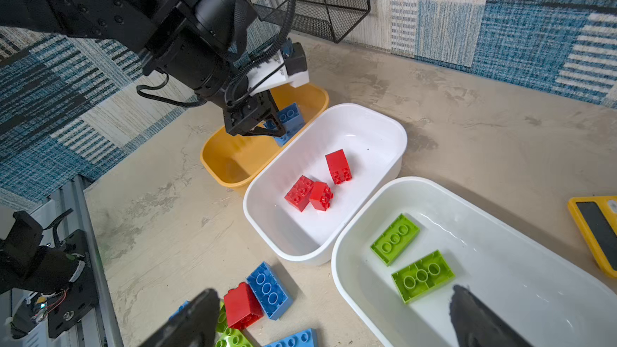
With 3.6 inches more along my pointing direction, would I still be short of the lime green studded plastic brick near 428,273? yes
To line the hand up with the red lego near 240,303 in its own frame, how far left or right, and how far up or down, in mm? The in-plane displacement from the gripper axis to the red lego near 240,303 amounts to 117 millimetres left and 192 millimetres down.
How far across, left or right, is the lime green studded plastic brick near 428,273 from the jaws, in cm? With respect to the gripper tips, the lateral displacement of the lime green studded plastic brick near 428,273 is 11.3 centimetres right.
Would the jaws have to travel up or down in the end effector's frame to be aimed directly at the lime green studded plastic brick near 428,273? In the end effector's frame, pointing straight at the lime green studded plastic brick near 428,273 requires the gripper to move down.
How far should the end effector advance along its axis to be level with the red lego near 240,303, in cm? Along where the gripper points, the separation between its tips and the red lego near 240,303 is 13.8 centimetres.
